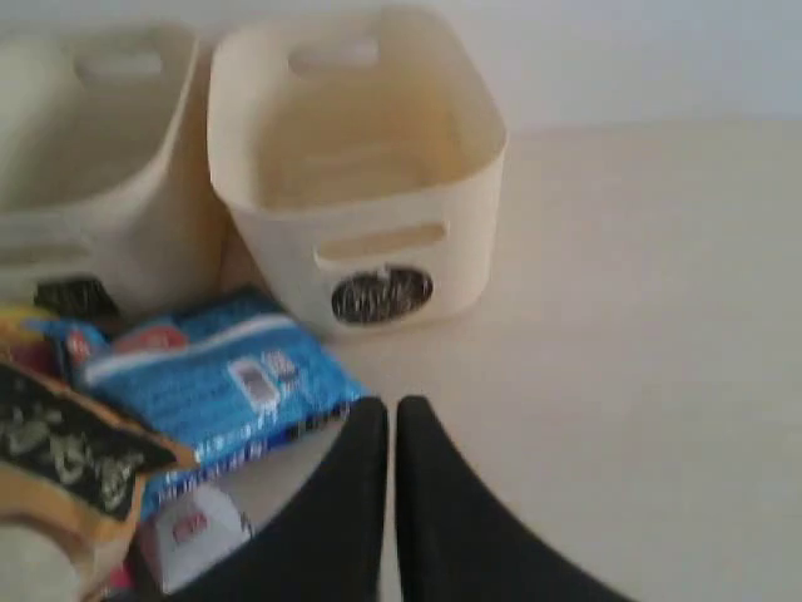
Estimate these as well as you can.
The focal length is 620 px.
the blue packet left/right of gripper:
left
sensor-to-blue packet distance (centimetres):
35.3
